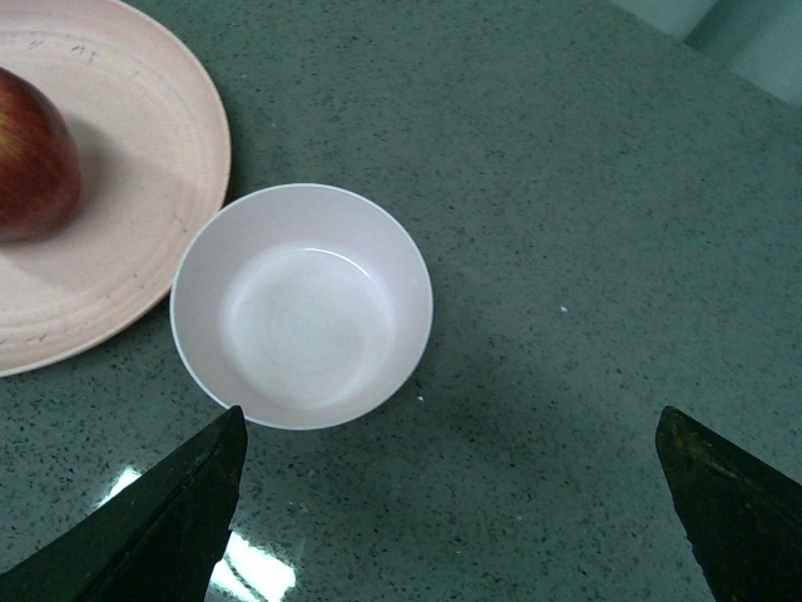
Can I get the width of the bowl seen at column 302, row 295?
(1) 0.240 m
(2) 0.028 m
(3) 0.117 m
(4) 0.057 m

3

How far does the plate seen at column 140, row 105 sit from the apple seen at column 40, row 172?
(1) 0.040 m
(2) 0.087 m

2

